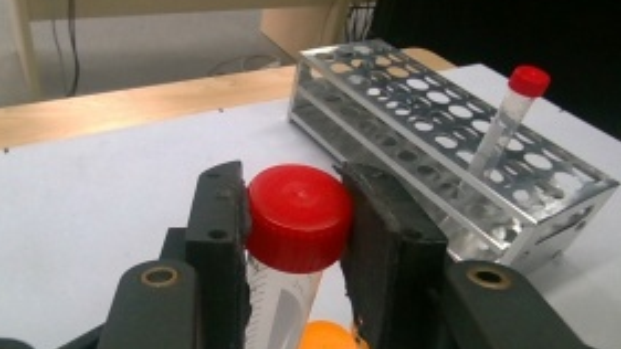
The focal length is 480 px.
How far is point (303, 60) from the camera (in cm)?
42.8
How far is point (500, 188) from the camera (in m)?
0.30
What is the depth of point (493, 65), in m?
1.31
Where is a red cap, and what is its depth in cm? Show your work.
Pixel: (299, 202)
Edge pixels: (299, 166), (299, 272)
Size in pixels = 272 − 166 = 106 px
Real size ≈ 2.3 cm
Distance from the camera = focal length × real size ÷ size in pixels = 480 × 2.3 ÷ 106 = 10.4 cm
